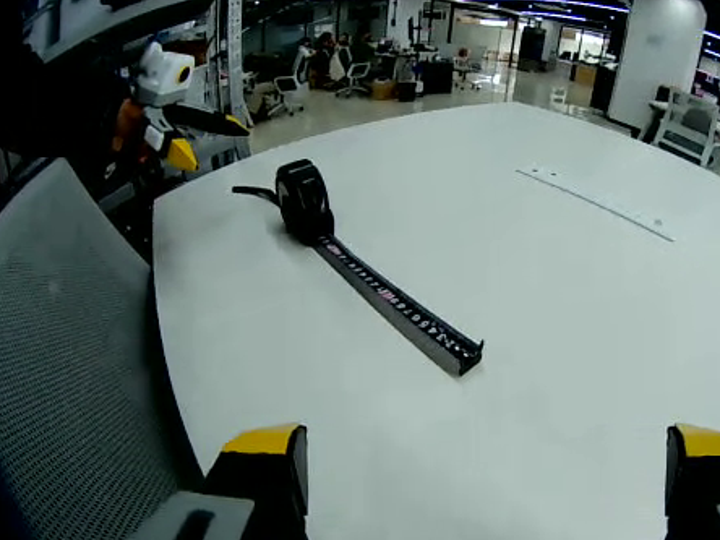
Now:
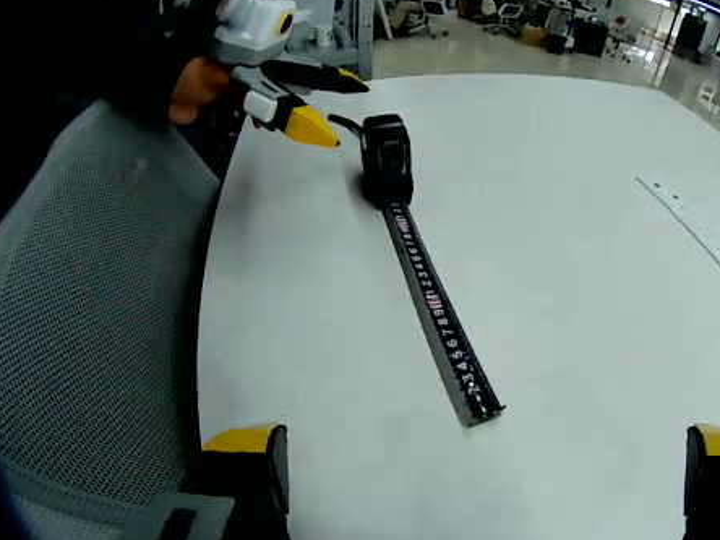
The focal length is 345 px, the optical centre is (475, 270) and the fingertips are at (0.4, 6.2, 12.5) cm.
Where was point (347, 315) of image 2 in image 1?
[315, 330]
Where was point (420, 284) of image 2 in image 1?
[370, 286]
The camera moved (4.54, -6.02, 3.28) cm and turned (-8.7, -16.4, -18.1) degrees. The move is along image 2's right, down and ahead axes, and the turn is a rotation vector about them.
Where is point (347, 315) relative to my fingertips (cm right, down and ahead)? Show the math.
Same point in image 1: (315, 330)
Lens distortion: too large to triangulate
Estimated depth ≈ 26.6 cm
Right of the camera ≈ -10.4 cm
Down from the camera ≈ 3.7 cm
From the fingertips = (right, down, depth) − fingertips = (-10.4, 3.7, 26.6) − (0.4, 6.2, 12.5) = (-10.8, -2.5, 14.1) cm
Would the fingertips close on that exact spot? no
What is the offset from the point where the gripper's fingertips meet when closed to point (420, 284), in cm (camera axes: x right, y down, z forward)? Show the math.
Same point in image 1: (370, 286)
Lens distortion: small
With the camera's turn undone = (370, 286) rotated by (8.7, 16.4, 18.1) degrees = (478, 217)
Disparity in y = 217 − 284 = -67 px
Pixels from centre = 217 − 270 = -53 px
Depth = (focal length × move down − pixels from centre × move ahead) ÷ disparity = (345 × (-6.02) − (-53) × 3.28) ÷ (-67) = (-2076.9 − (-173.84)) ÷ (-67) = -1903.06 ÷ (-67) = 28.4 cm
Right of the camera = (x − centre x) × depth ÷ focal length = (420 − 475) × 28.4 ÷ 345 = -4.5 cm
Down from the camera = (y − centre y) × depth ÷ focal length = (284 − 270) × 28.4 ÷ 345 = 1.2 cm
From the fingertips = (right, down, depth) − fingertips = (-4.5, 1.2, 28.4) − (0.4, 6.2, 12.5) = (-4.9, -5.0, 15.9) cm
Would the fingertips close on that exact spot? no
